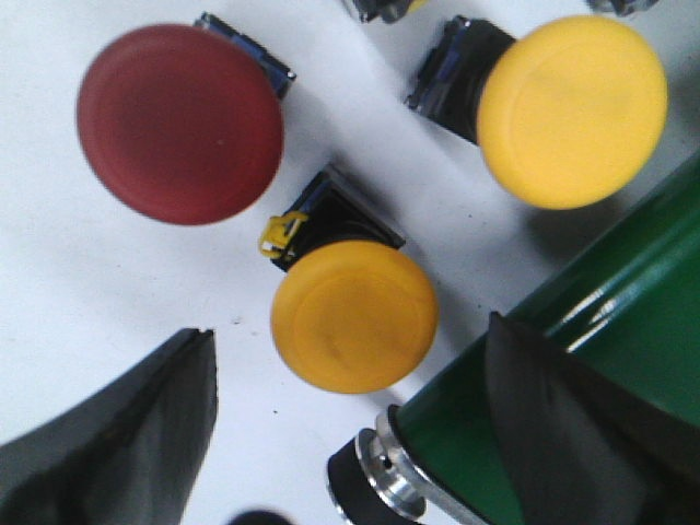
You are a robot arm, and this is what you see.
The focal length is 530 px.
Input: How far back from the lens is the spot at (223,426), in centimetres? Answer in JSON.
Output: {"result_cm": 21.5}
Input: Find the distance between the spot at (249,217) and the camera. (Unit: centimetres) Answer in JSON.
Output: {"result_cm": 18.7}
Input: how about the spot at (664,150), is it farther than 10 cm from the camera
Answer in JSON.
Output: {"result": true}
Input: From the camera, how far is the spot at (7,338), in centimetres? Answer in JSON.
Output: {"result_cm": 19.4}
